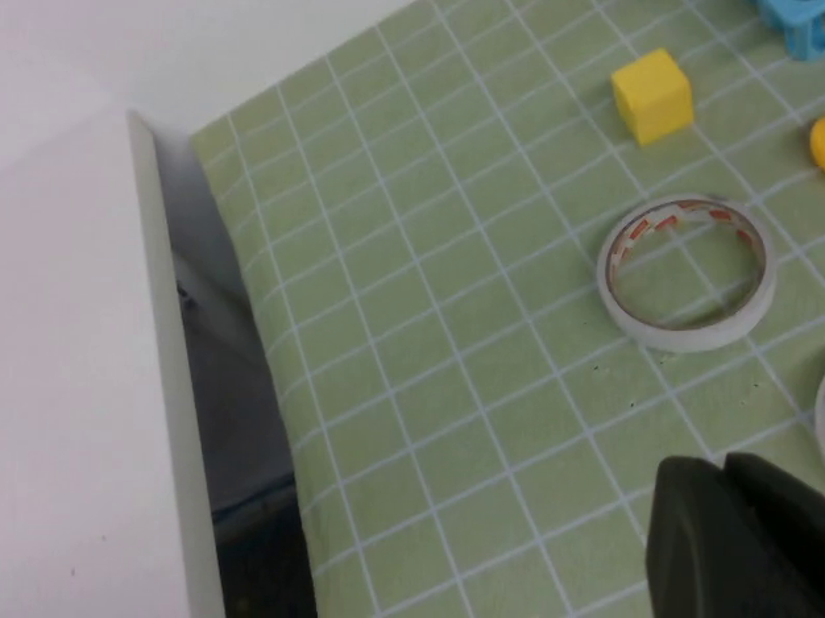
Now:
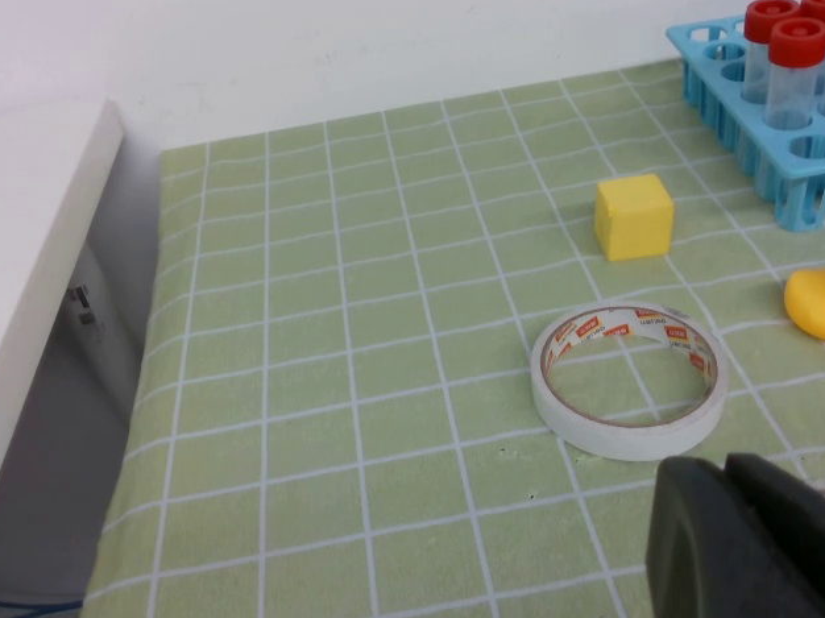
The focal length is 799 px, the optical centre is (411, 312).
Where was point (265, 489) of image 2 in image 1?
[414, 453]
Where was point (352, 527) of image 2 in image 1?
[494, 468]
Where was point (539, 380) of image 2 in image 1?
[609, 299]
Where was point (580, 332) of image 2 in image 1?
[633, 235]
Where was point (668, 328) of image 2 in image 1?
[712, 212]
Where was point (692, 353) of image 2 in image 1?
[738, 230]
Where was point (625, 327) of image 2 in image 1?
[672, 218]
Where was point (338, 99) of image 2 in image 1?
[330, 30]
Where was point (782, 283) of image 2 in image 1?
[806, 128]
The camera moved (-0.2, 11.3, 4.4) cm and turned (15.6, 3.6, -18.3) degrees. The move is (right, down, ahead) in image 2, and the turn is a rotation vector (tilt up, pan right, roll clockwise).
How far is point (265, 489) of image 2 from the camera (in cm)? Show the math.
In image 1: (414, 453)
Lens distortion: small
Without the rotation = (414, 453) rotated by (-15.6, -3.6, 18.3) degrees = (277, 677)
Parallax in y = 677 - 489 = 188 px
Pixels from centre = 677 - 312 = 365 px
Depth = (focal length × move down - pixels from centre × move ahead) / parallax = (799 × 11.3 - 365 × 4.4) / 188 = (9028.7 - 1606) / 188 = 7422.7 / 188 = 39.5 cm
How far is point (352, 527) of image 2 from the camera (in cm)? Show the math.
In image 1: (494, 468)
Lens distortion: small
Without the rotation = (494, 468) rotated by (-15.6, -3.6, 18.3) degrees = (355, 721)
Parallax in y = 721 - 527 = 194 px
Pixels from centre = 721 - 312 = 409 px
Depth = (focal length × move down - pixels from centre × move ahead) / parallax = (799 × 11.3 - 409 × 4.4) / 194 = (9028.7 - 1799.6) / 194 = 7229.1 / 194 = 37.3 cm
